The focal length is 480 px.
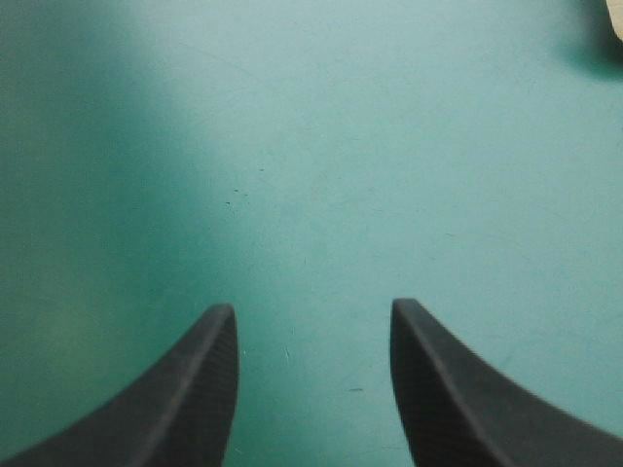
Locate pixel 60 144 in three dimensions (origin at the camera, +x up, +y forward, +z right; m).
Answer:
(0.060, 0.449, -0.228)

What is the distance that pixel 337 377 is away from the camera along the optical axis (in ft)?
1.020

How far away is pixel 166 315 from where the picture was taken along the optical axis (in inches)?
13.65

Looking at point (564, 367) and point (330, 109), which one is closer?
point (564, 367)

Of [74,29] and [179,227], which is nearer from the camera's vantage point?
[179,227]

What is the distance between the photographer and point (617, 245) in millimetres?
336

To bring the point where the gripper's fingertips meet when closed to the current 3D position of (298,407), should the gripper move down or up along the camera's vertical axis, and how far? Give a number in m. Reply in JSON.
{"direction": "down", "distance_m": 0.093}

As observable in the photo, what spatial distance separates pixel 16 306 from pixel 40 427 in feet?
0.315

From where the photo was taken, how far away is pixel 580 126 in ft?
1.288

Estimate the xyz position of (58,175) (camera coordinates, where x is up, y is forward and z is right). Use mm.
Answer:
(30, 429, -220)

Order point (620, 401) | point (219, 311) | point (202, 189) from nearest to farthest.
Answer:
point (219, 311)
point (620, 401)
point (202, 189)

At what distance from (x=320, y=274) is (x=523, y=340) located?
5.47 inches

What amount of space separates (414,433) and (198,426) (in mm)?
45

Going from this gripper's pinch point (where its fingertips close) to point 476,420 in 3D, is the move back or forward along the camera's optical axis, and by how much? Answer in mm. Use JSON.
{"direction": "back", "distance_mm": 52}

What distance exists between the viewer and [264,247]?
0.367 m

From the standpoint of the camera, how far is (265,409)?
306mm

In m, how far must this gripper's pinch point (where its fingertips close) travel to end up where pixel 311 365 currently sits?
0.209

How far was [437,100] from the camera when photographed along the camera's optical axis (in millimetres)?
425

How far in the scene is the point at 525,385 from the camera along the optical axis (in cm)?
29.5

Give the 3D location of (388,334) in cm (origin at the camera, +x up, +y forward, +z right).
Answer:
(-8.3, 32.2, 5.4)

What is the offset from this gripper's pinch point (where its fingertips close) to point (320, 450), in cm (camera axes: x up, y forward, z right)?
(-11.3, 17.0, 0.6)

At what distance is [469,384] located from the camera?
0.257 feet

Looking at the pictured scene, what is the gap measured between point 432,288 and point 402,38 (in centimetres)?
26.2

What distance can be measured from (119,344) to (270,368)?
109mm

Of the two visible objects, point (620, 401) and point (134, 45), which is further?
point (134, 45)

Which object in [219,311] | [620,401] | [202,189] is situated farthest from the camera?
[202,189]

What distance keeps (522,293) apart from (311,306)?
0.469 ft
